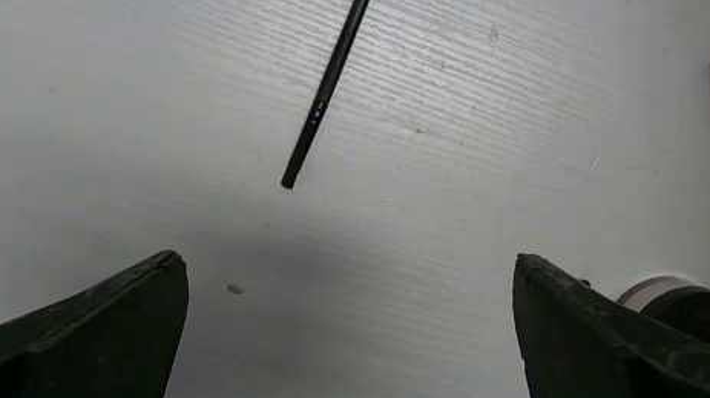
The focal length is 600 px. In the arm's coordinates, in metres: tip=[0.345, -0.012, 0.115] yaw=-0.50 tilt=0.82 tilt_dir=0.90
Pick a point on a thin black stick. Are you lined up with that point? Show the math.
Thin black stick: at (330, 78)
Where the gripper would land if it went straight down: (314, 220)
Error right in the picture: about 0.007 m
Error up in the picture: about 0.058 m
Picture right, in the arm's axes = (cos(yaw), sin(yaw)) = (cos(-0.50), sin(-0.50)) = (0.878, -0.479)
Picture up, in the arm's axes = (-sin(yaw), cos(yaw)) = (0.479, 0.878)
Move = error right * picture right + error up * picture up = 0.007 * (0.878, -0.479) + 0.058 * (0.479, 0.878) = (0.034, 0.048) m
Target = tip + move = (0.345, -0.012) + (0.034, 0.048) = (0.379, 0.036) m
Distance to move = sqrt(0.034^2 + 0.048^2) = 0.059 m
Lined up (within 0.02 m)? 0.059 >= 0.02, so no
